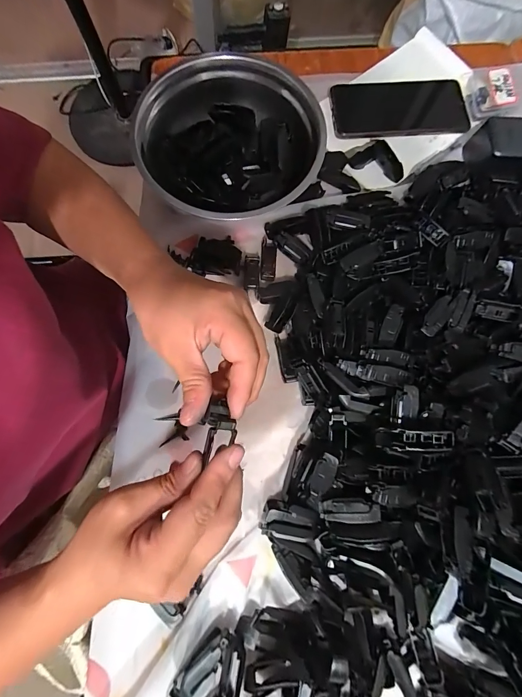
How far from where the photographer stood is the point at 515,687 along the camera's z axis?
1.016ft

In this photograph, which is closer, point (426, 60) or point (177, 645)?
point (177, 645)

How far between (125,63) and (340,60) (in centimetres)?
101.4

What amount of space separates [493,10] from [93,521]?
120.4 centimetres

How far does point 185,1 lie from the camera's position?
1019 mm

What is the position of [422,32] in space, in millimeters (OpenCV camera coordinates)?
(212, -421, 411)

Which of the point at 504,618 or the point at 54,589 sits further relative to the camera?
the point at 504,618

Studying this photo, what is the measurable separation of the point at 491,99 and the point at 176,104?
382 mm

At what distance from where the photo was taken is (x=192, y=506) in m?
0.195

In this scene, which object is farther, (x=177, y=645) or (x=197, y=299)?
(x=177, y=645)

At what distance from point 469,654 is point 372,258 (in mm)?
350

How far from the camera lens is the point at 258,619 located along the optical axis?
318 mm

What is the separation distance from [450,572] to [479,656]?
0.089m

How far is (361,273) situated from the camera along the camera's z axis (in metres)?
0.347

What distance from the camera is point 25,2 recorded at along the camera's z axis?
1.164m

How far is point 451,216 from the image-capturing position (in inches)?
13.98

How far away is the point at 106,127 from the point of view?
1.014m

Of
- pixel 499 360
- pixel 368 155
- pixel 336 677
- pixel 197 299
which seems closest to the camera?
pixel 197 299

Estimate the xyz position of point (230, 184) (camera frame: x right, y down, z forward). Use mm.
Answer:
(-35, -188, 357)

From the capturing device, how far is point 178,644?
300mm

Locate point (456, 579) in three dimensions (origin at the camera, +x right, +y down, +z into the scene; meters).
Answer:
(0.154, 0.179, 0.301)

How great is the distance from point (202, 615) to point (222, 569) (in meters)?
0.037

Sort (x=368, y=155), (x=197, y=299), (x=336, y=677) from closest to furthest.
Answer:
(x=197, y=299)
(x=336, y=677)
(x=368, y=155)
